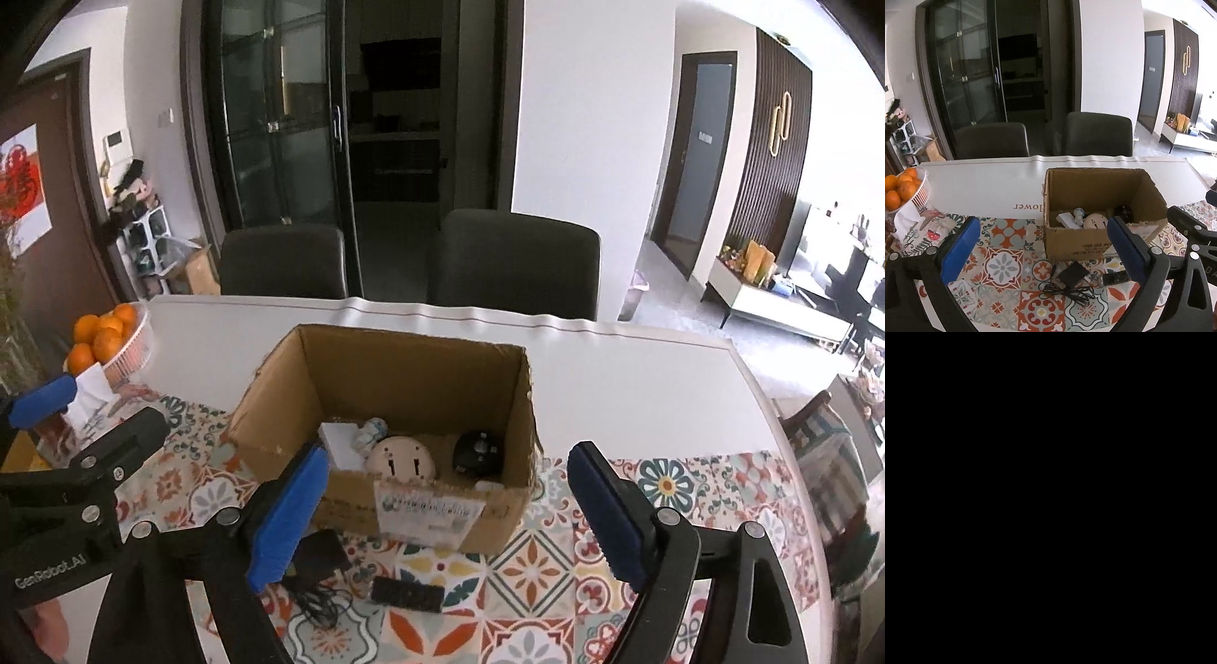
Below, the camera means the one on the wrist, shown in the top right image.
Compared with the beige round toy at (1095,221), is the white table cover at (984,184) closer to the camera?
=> No
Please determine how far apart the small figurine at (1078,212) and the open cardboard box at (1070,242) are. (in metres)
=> approx 0.141 metres
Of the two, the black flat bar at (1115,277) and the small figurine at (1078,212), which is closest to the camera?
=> The black flat bar, it seems.
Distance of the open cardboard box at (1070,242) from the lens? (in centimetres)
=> Approximately 24.2 centimetres.
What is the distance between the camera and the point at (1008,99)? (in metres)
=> 3.049 metres, roughly.
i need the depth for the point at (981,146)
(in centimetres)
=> Somewhere near 68.0 centimetres.
